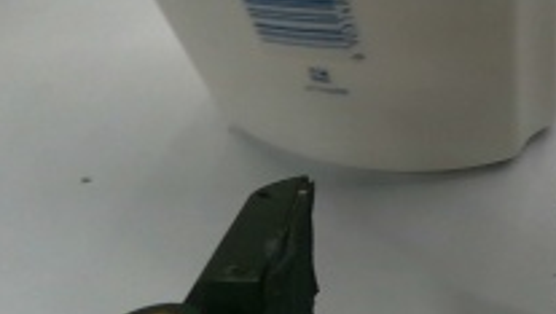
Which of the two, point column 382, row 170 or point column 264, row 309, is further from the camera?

point column 382, row 170

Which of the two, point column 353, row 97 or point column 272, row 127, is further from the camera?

point column 272, row 127

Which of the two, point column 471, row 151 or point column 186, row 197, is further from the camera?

point column 186, row 197

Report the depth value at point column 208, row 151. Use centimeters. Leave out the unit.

18.2

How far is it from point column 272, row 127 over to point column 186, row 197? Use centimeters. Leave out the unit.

3.5

